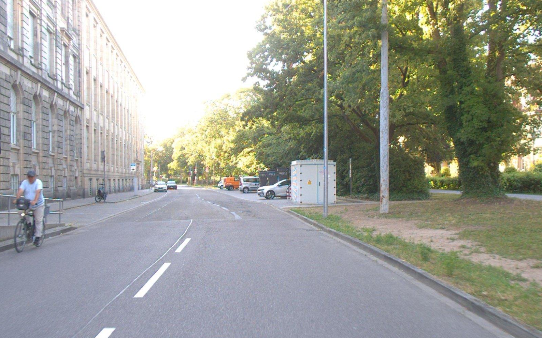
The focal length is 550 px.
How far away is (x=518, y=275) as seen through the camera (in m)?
7.90

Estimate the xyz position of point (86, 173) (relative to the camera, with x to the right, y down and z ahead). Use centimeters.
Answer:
(-1446, 36, 4286)

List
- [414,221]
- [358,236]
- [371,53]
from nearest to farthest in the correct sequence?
[358,236] < [414,221] < [371,53]

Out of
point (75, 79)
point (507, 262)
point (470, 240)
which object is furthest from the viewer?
point (75, 79)

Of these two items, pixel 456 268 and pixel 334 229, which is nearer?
pixel 456 268

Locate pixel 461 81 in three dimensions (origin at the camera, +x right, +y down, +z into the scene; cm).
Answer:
(750, -328, 2191)

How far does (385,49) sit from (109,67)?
40.8 meters

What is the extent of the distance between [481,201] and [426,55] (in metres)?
5.88

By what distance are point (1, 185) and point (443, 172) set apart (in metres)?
57.7

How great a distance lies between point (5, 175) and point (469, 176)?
806 inches

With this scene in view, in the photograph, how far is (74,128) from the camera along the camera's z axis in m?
39.8

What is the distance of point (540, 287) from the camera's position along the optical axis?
23.5 ft

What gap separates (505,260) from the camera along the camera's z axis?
374 inches

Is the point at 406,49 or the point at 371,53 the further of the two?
the point at 371,53

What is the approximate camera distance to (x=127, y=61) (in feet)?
220

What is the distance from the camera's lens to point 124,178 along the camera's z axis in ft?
214

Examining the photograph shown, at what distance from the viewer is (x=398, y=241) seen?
1232cm

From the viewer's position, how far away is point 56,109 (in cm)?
3492

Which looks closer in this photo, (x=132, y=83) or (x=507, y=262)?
(x=507, y=262)

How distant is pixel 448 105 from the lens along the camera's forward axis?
2303cm

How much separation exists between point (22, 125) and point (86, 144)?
1528cm

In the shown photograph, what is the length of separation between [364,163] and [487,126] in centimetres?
1444

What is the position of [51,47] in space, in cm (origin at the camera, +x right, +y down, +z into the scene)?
(-1401, -740, 3496)
